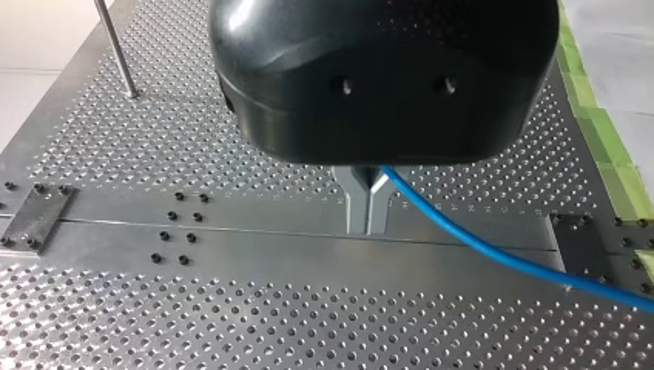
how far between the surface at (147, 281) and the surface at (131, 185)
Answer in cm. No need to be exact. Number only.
15
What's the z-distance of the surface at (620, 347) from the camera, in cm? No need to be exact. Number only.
46
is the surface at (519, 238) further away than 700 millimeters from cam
No
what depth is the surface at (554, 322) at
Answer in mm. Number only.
478
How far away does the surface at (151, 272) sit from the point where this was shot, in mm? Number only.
507
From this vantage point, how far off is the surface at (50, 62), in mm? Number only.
1789
